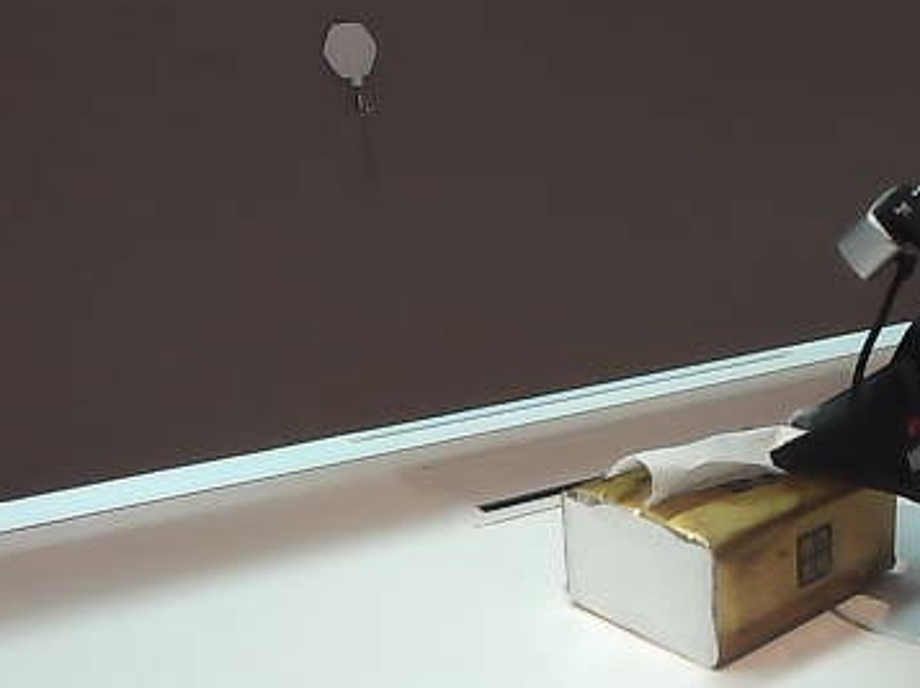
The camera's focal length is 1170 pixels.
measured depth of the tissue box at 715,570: 0.490 m
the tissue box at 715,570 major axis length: 0.153 m
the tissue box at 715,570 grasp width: 0.081 m
